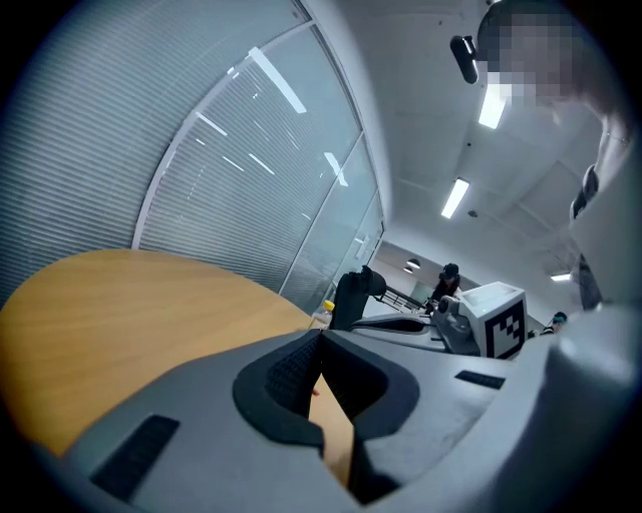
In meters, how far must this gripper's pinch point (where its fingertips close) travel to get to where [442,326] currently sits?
0.144

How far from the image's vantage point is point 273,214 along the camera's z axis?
977mm

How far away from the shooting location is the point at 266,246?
1.047m

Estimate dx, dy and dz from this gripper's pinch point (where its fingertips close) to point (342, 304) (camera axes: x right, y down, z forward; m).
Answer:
(0.117, 0.206, 0.703)

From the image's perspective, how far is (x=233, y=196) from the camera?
2.335 feet

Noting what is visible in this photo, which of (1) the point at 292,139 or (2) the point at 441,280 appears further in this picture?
(2) the point at 441,280

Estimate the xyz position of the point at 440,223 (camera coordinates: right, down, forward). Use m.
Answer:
(3.284, -0.913, 3.438)

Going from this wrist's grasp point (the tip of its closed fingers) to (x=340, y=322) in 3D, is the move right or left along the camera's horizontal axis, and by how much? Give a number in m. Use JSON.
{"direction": "right", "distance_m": 0.110}

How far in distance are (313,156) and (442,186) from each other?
10.199ft

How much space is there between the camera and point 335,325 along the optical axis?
2.623ft

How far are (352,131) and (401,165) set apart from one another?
6.961 feet

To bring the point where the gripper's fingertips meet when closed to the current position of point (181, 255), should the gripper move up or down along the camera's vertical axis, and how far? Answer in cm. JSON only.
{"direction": "up", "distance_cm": 6.0}

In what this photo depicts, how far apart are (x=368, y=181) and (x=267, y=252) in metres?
1.681

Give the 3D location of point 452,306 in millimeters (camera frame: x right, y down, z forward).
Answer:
(162, 60, 145)

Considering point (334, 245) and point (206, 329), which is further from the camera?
point (334, 245)

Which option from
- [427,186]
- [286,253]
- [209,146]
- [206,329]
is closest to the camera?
[206,329]

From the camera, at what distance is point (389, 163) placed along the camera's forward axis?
7.203ft

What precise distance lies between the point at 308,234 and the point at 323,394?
1202 mm

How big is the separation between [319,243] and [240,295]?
1.096 m

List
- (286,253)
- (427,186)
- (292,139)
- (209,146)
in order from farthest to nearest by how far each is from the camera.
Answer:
1. (427,186)
2. (286,253)
3. (292,139)
4. (209,146)

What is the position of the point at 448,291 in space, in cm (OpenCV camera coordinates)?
(154.5, 40.6, 147.7)

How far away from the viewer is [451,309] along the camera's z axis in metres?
0.145

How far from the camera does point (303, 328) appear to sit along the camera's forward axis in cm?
60.0

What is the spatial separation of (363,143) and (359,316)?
1.746 meters

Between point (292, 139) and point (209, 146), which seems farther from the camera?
point (292, 139)

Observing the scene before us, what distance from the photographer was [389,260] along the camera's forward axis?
195.20 inches

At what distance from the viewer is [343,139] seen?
1164 mm
